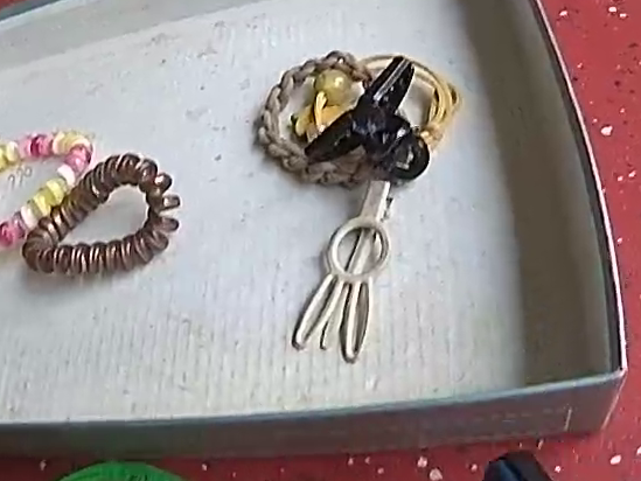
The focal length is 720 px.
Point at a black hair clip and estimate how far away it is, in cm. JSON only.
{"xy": [369, 126], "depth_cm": 20.8}
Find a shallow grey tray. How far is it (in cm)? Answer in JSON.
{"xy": [493, 337], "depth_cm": 18.5}
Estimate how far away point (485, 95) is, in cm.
23.0
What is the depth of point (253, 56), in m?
0.282
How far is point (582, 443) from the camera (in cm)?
16.2
